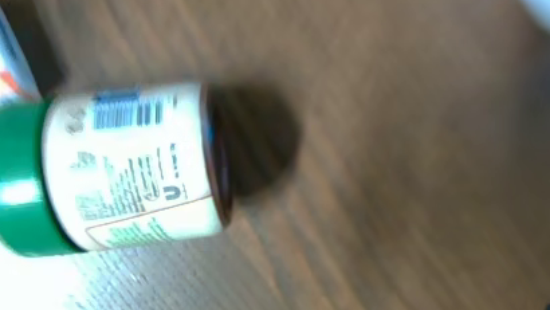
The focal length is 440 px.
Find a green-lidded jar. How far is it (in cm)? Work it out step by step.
Pixel: (103, 163)
Edges: (93, 93), (111, 247)
Span in pixels = √((111 − 93)² + (247 − 93)²) = 155 px
Real span ≈ 6.0 cm
Distance = focal length × real span / span in pixels = 440 × 6.0 / 155 = 17.0 cm
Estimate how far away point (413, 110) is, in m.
0.235
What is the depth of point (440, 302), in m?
0.244
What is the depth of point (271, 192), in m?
0.230
